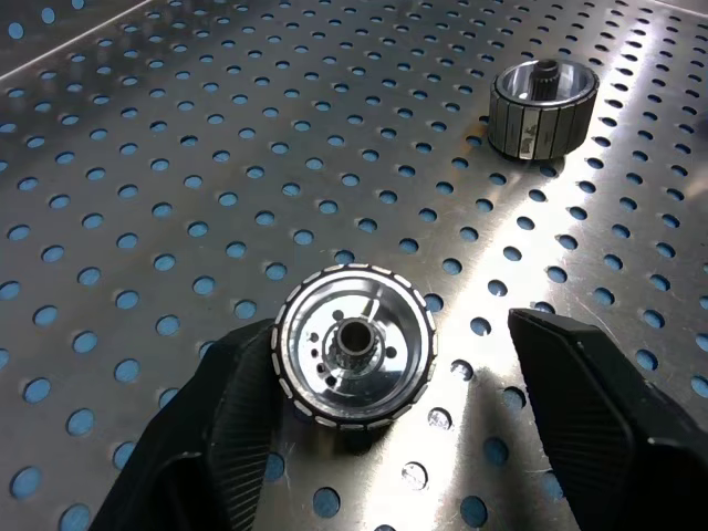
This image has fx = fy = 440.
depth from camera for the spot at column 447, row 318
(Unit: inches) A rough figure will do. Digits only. 5
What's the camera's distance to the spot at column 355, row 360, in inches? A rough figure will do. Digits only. 4
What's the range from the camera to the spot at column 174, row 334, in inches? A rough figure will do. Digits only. 5
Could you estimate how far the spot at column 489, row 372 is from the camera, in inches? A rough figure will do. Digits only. 5
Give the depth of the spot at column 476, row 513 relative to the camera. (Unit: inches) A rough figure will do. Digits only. 4
